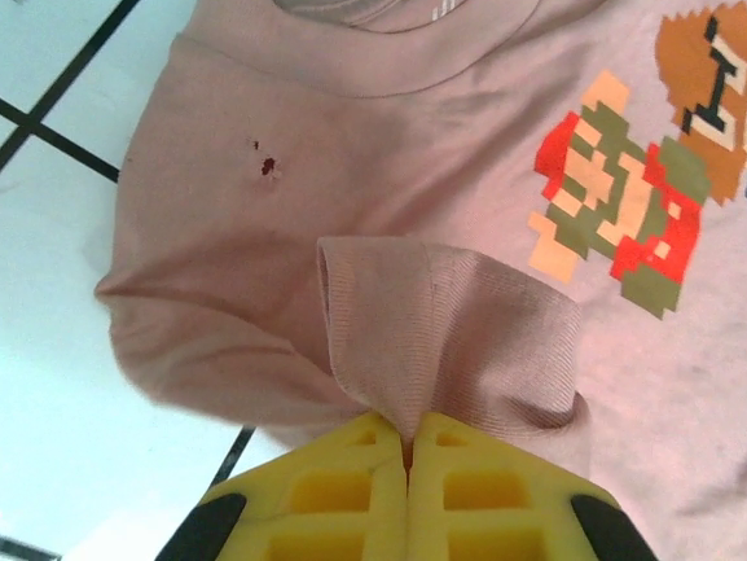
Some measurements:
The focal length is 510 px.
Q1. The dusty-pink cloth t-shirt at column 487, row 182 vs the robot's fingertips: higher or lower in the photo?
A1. Higher

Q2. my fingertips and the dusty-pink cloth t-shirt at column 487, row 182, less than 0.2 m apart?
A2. Yes

